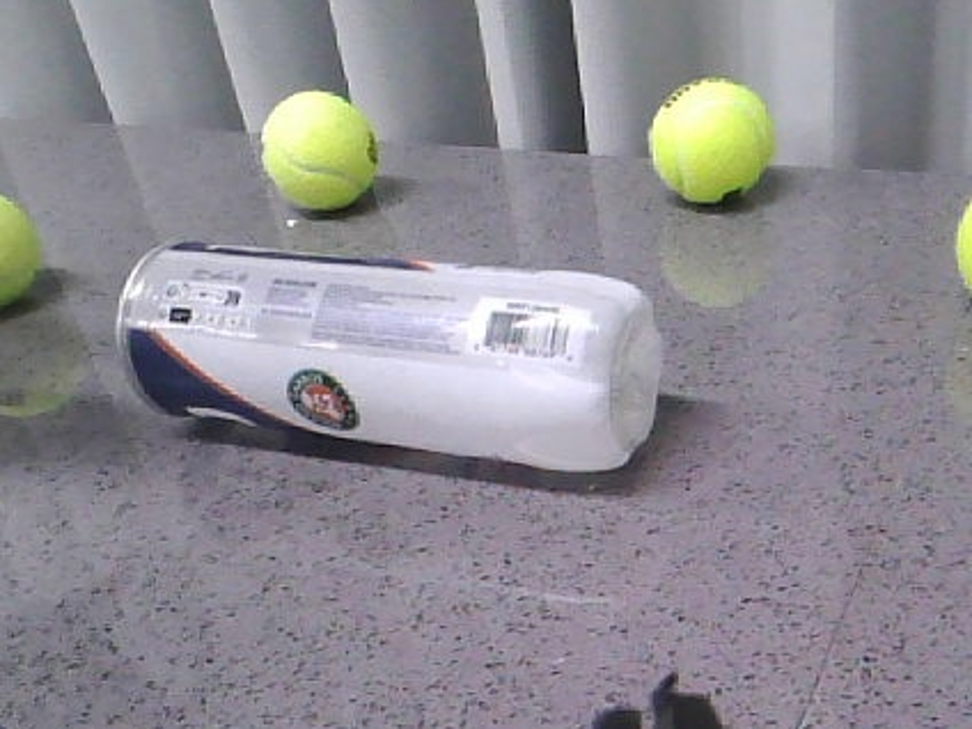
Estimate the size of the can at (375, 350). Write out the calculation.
True size ≈ 20.5 cm
Edges: (117, 325), (659, 379)
Size in pixels = sqrt((659 - 117)^2 + (379 - 325)^2) = 545 px
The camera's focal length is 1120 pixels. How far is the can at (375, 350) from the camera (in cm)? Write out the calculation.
Distance = focal length * true size / size in pixels = 1120 * 20.5 / 545 = 42.1 cm
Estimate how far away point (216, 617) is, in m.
0.371
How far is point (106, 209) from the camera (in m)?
0.720
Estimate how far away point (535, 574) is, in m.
0.373
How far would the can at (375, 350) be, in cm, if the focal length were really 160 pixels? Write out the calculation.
Distance = focal length * true size / size in pixels = 160 * 20.5 / 545 = 6.0 cm
